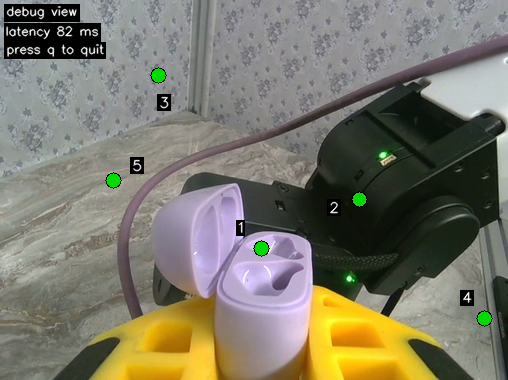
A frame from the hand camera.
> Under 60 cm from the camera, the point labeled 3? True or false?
False.
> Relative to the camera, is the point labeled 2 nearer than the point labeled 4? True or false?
True.
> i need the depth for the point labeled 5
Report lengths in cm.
52.6 cm.
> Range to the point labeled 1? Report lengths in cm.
9.0 cm.
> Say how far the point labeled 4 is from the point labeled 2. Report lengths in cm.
41.0 cm.
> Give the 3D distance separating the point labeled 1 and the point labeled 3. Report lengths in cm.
73.8 cm.
